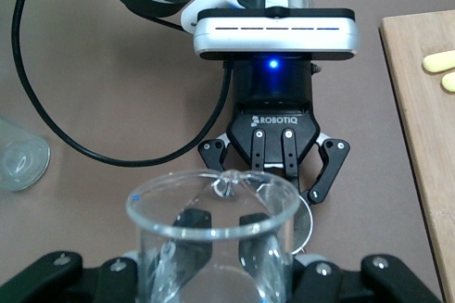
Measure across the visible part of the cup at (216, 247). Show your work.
Actual size ≈ 4.7 cm
Endpoints: (139, 247), (291, 247)
Size in the image = 291 - 139 = 152 px
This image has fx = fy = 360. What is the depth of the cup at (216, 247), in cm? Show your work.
Depth = focal length · actual size / size in the image = 360 · 4.7 / 152 = 11.1 cm
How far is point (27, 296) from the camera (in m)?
0.09
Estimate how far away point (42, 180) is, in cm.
41.8
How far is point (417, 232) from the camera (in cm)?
34.8
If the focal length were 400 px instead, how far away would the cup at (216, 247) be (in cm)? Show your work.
Depth = focal length · actual size / size in the image = 400 · 4.7 / 152 = 12.4 cm
